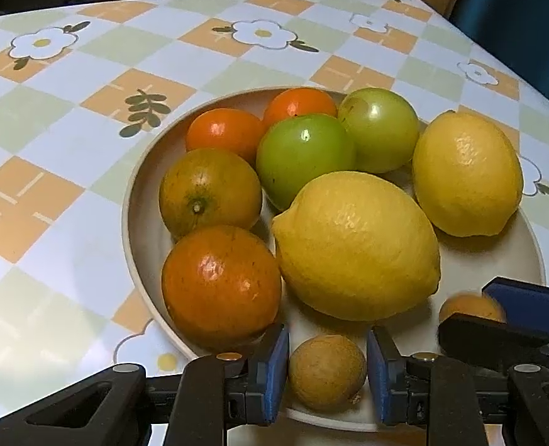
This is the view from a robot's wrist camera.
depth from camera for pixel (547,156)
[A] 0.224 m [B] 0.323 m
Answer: B
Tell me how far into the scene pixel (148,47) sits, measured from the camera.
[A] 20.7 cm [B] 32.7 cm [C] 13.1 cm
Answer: B
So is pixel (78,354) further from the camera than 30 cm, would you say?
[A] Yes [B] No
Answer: B
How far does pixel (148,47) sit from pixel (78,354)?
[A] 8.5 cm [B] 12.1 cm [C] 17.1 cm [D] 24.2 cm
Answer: D
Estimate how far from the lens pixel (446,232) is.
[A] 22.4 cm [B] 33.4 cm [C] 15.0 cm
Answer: A
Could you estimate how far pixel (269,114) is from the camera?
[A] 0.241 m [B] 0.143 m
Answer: A
